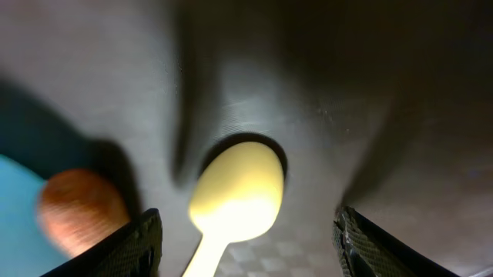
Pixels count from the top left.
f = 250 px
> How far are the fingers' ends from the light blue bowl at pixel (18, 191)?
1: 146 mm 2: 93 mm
2
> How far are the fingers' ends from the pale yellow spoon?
21 mm.
